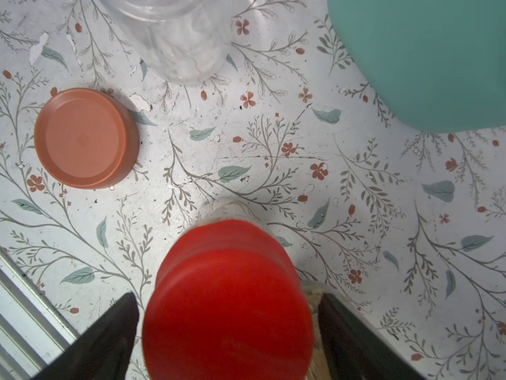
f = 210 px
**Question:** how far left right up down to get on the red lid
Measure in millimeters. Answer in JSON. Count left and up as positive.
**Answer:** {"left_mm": 2, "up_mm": 22}

